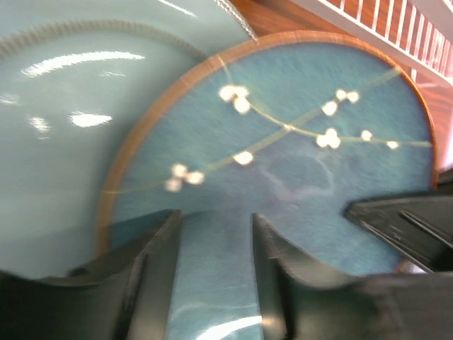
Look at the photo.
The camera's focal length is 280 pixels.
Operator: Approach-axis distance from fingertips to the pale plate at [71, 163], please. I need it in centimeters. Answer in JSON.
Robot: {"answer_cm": 1.3}
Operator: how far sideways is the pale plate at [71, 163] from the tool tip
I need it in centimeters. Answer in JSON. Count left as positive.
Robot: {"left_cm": 7.0}
